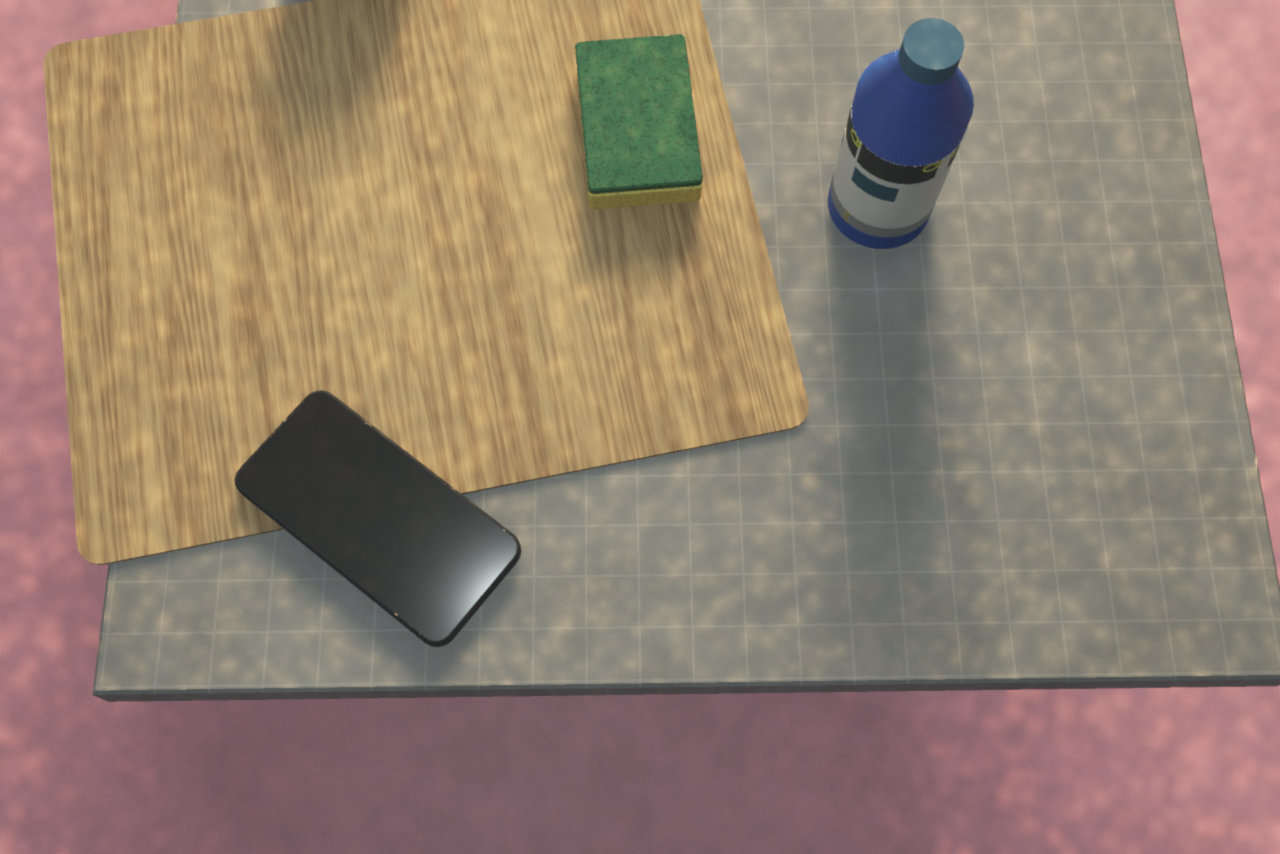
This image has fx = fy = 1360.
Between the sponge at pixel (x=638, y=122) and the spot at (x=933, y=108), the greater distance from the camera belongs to the sponge at pixel (x=638, y=122).
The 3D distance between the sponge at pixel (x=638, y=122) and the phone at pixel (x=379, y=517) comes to eleven inches.
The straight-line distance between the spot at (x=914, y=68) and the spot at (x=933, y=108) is one inch.
